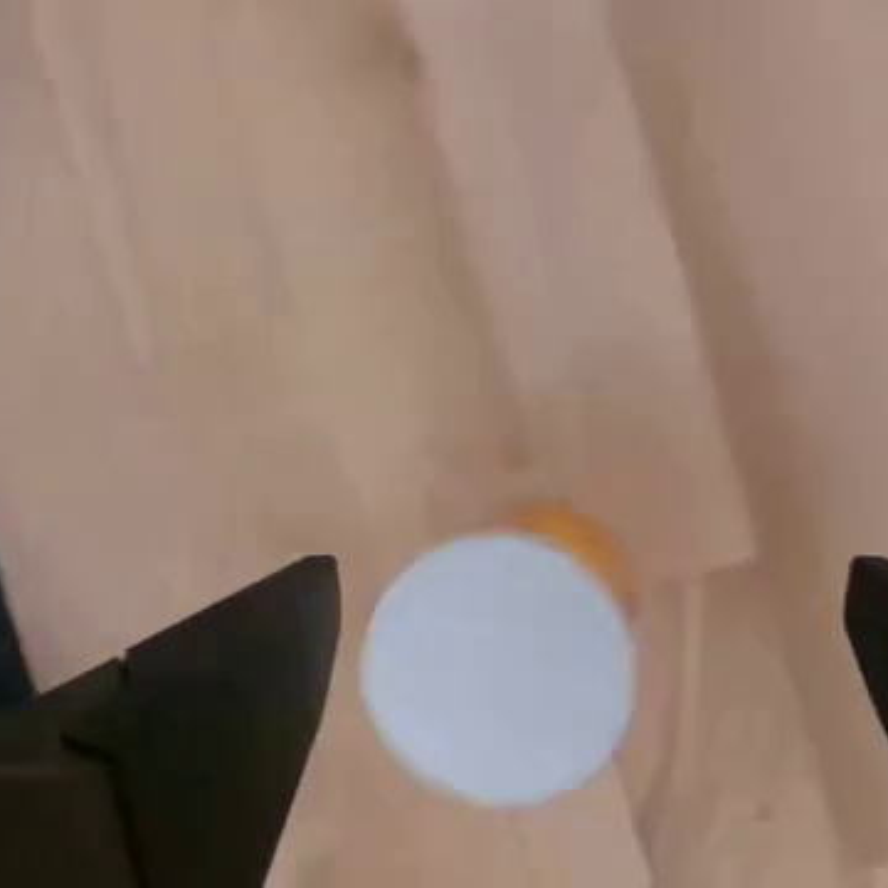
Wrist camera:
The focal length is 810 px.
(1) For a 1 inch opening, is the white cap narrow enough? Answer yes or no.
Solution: no
